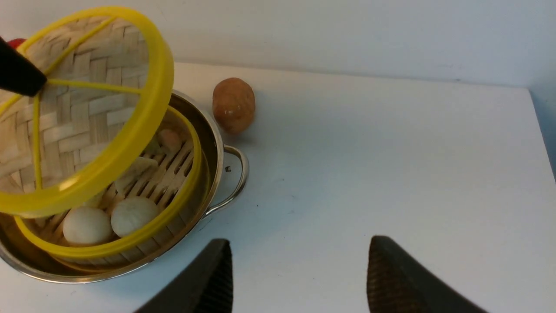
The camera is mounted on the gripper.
Depth to the steamer near column 130, row 238, please.
approximately 40.7cm
Of the pot near column 215, row 144 and the spot at pixel column 189, row 289, which one is farther from the camera?
the pot near column 215, row 144
Looking at this photo, what's the depth of the spot at pixel column 91, row 24?
approximately 39.0cm
